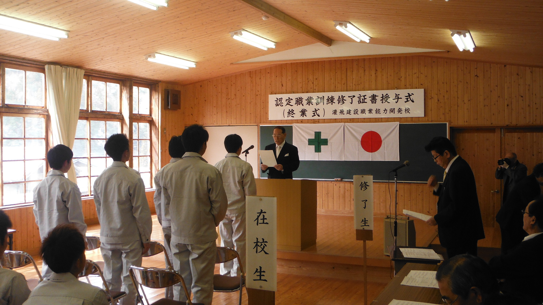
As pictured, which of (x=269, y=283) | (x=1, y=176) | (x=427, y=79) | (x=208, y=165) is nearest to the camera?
(x=269, y=283)

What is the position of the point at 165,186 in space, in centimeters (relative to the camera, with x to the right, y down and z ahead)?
(-76, 24, 282)

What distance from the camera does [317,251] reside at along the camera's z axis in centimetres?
486

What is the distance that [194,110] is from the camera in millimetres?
9406

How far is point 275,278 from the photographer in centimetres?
214

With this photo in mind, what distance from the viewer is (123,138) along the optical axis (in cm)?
296

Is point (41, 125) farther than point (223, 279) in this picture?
Yes

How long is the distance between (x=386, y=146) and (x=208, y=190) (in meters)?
5.62

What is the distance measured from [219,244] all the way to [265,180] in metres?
1.34

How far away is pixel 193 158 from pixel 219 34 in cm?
414

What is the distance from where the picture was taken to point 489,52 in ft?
20.2

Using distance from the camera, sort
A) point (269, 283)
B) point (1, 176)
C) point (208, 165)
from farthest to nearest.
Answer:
point (1, 176), point (208, 165), point (269, 283)

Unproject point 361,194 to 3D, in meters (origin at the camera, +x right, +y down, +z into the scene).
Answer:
(0.83, 0.39, 3.67)

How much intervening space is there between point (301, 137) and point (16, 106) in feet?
16.7

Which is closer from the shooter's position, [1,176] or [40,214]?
[40,214]

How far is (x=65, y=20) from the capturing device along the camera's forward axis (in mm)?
5043

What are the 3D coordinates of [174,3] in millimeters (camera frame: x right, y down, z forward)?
(-1211, -1870, 4961)

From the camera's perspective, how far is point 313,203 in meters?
4.95

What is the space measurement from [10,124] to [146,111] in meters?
2.96

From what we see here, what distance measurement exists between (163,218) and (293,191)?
1.74 metres

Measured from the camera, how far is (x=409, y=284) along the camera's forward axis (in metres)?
2.06

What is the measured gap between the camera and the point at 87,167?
7.47 meters

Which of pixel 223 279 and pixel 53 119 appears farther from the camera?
pixel 53 119
